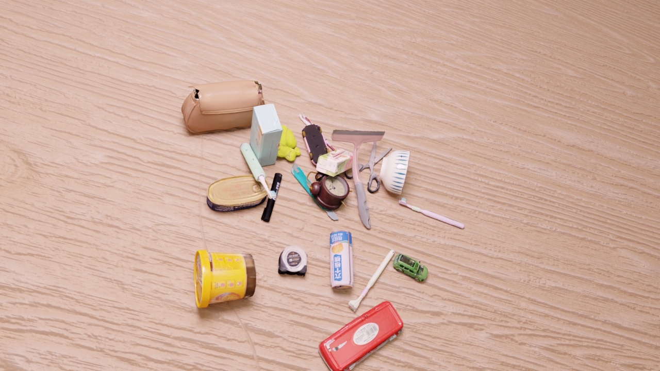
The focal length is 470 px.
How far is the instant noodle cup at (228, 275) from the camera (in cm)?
100.4
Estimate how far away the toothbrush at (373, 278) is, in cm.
113.4
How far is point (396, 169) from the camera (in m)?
1.200
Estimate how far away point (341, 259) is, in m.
1.089
